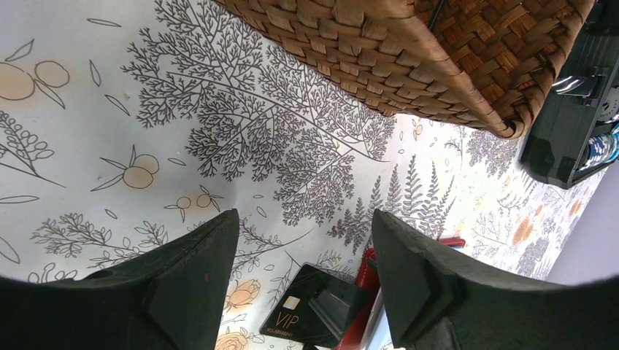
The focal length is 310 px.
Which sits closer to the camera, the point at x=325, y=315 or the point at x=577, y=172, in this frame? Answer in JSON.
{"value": "point at x=325, y=315"}

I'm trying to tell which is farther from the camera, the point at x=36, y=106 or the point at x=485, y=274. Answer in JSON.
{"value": "point at x=36, y=106"}

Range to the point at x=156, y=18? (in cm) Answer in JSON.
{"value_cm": 11.0}

